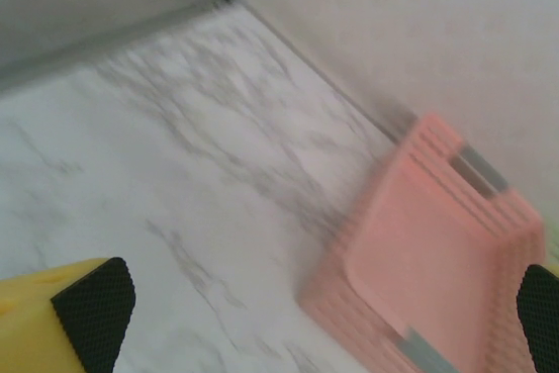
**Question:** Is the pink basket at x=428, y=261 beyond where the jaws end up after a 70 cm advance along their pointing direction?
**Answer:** No

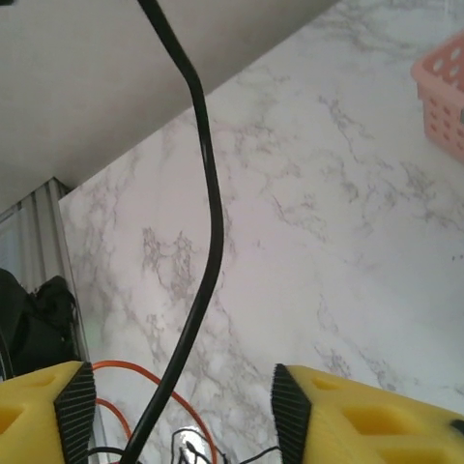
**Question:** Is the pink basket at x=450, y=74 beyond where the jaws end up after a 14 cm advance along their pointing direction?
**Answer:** Yes

